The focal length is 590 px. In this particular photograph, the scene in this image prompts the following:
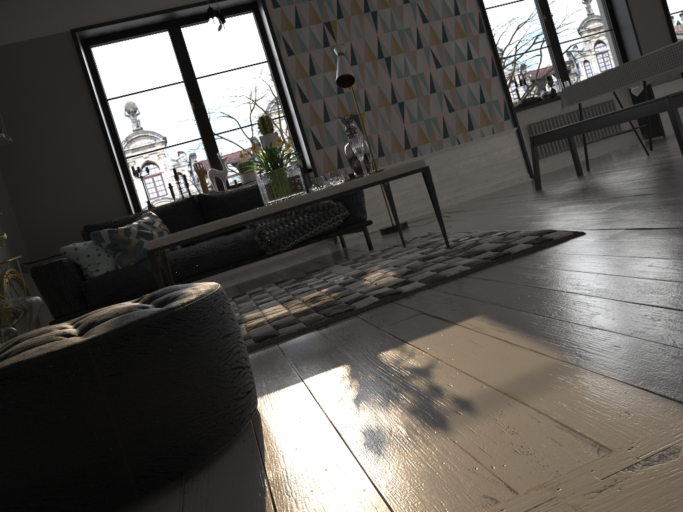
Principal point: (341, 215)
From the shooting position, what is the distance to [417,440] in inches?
41.3

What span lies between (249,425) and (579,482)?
818 millimetres

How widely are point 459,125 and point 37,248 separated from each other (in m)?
4.32

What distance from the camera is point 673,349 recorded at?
1102 mm

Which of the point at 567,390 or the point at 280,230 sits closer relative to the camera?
the point at 567,390

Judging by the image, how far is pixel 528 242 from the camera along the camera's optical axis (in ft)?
8.30

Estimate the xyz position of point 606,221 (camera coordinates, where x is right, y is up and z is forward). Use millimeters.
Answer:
(1167, -26, 2598)

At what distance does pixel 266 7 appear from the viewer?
19.2 ft

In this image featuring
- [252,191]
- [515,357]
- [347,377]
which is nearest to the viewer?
[515,357]

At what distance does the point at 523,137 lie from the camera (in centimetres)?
680

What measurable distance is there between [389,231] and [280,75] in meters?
2.06

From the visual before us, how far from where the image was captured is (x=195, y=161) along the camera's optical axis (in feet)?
117

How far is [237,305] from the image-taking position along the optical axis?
3435 mm

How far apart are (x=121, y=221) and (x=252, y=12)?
2.75 metres

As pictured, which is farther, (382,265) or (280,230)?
(280,230)

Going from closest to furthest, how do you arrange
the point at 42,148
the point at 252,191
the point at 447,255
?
the point at 447,255 < the point at 252,191 < the point at 42,148

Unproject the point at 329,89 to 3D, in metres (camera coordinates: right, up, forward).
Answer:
(-0.13, 1.29, 5.99)

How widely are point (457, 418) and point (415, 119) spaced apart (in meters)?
5.32

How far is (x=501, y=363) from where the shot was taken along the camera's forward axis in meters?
1.30

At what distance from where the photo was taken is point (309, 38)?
5962 mm

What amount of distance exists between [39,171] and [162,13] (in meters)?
1.86

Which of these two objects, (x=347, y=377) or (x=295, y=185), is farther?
(x=295, y=185)

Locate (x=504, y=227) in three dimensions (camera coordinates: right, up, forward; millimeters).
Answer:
(938, -65, 3395)
